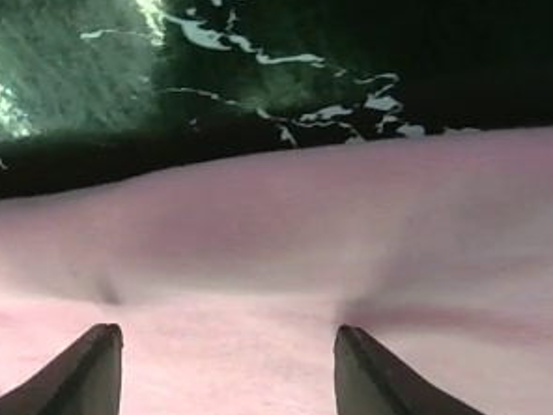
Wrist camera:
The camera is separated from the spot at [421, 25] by 111 millimeters.
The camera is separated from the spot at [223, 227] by 133 millimeters.
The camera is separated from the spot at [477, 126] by 122 millimeters.
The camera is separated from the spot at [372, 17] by 111 millimeters.
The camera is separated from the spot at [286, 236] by 133 millimeters.
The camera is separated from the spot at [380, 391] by 105 millimeters.
